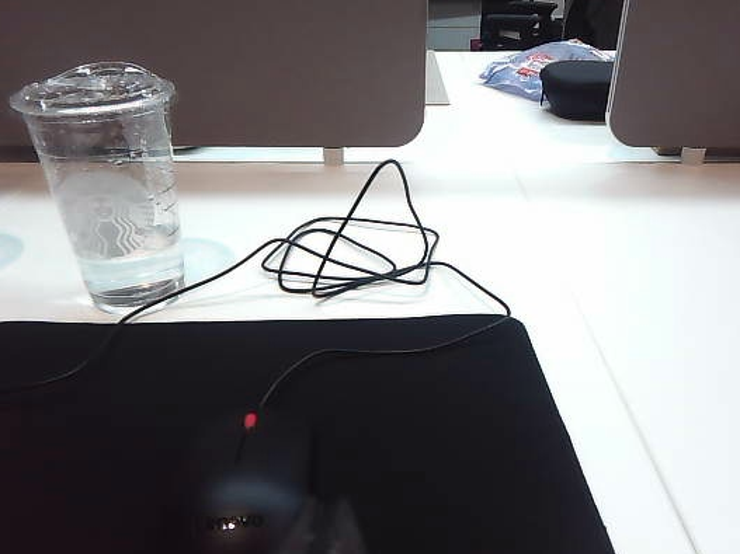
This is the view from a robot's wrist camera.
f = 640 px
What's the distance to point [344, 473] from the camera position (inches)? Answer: around 12.1 inches
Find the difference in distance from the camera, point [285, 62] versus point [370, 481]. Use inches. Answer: around 14.8 inches
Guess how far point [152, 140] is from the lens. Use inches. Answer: around 16.0 inches
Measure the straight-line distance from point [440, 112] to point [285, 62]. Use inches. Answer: around 12.5 inches
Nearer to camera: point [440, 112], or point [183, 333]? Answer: point [183, 333]
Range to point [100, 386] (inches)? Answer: around 14.5 inches
